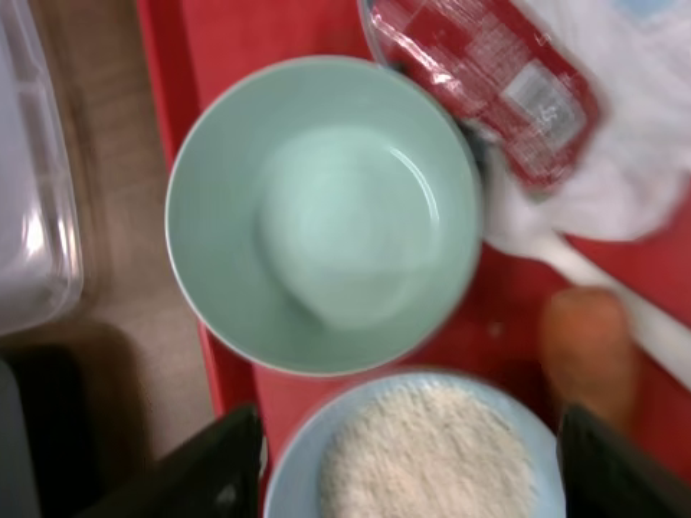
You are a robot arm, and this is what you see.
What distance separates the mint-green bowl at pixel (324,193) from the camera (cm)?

roughly 21.7 centimetres

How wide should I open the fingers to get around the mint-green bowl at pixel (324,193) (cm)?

roughly 12.1 centimetres

